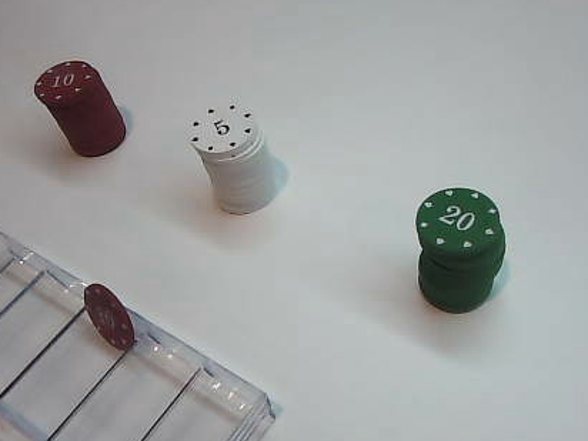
- So is the dark red chip at (109, 316) further from the camera than 810 mm, would you say?
- No
- Between the spot at (334, 374) and the spot at (159, 64), which is further from where the shot was taken? Tell me briefly.
- The spot at (159, 64) is the more distant one.
- Say how far the dark red chip at (109, 316) is from the spot at (157, 194). Tell me briefly.
- It comes to 106 mm.
